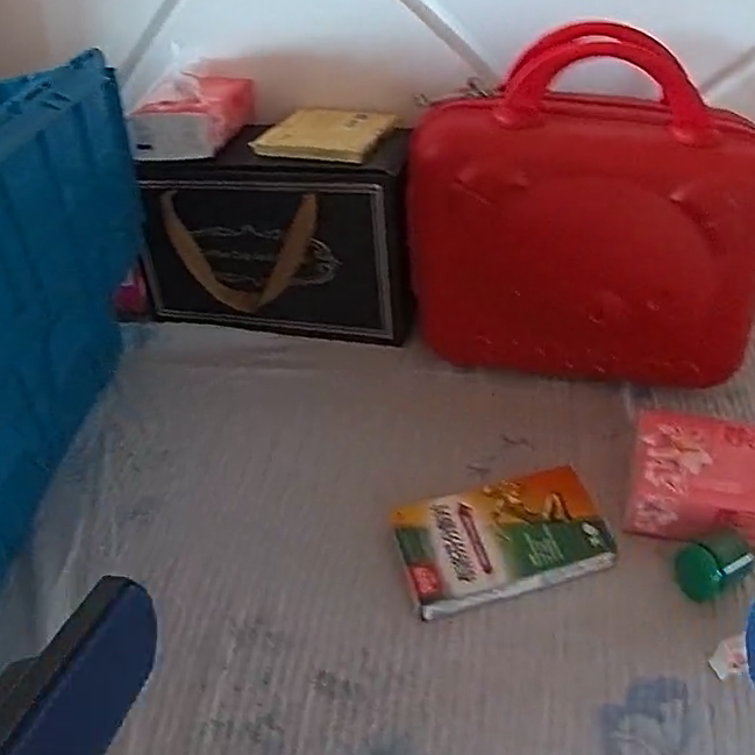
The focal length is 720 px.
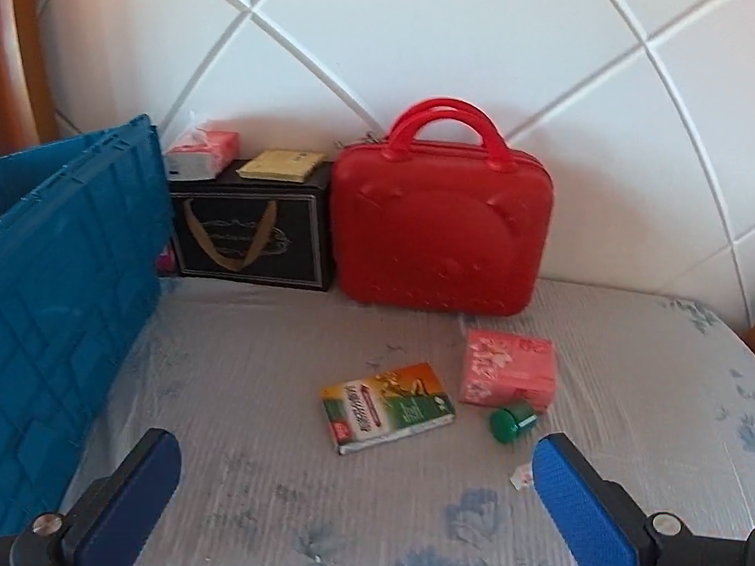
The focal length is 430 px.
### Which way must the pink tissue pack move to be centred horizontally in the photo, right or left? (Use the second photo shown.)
left

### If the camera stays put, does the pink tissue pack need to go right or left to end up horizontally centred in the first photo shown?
left

